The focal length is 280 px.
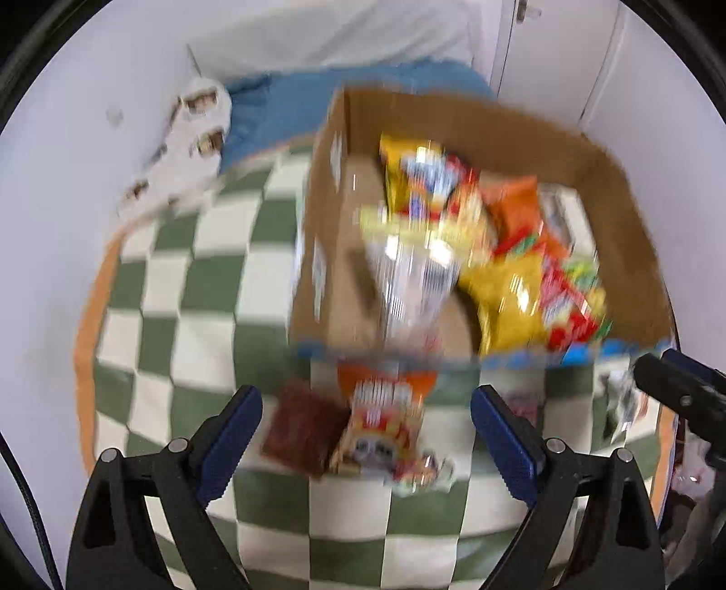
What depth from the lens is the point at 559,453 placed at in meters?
0.06

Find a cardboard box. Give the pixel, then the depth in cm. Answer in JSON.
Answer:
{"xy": [327, 218], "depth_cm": 22.7}

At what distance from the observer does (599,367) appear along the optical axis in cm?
24.0

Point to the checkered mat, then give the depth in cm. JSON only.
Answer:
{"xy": [191, 291], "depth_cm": 26.4}

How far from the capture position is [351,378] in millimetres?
234

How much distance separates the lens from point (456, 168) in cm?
26.8

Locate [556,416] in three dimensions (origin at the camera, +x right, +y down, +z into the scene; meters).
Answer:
(0.201, 0.115, 0.229)

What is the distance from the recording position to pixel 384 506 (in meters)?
0.22

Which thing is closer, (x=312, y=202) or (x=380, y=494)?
(x=312, y=202)

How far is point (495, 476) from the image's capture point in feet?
0.72

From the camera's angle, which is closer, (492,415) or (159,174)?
(492,415)

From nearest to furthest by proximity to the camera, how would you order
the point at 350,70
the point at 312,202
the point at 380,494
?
the point at 312,202 < the point at 380,494 < the point at 350,70

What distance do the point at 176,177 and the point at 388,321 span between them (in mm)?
1050

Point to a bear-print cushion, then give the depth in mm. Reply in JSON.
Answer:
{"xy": [191, 141], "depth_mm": 825}

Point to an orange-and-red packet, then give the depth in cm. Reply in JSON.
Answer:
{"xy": [386, 422], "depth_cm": 21.7}

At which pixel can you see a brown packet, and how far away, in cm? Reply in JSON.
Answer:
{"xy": [302, 427], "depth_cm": 23.0}

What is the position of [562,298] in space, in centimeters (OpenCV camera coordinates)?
(19.4, -0.9, 22.7)

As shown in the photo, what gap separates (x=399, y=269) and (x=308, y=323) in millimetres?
76

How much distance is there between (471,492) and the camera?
8.57 inches

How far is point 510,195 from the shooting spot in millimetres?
270

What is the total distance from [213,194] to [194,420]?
28.6 cm

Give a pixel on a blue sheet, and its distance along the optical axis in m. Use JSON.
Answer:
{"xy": [282, 109], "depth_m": 0.946}
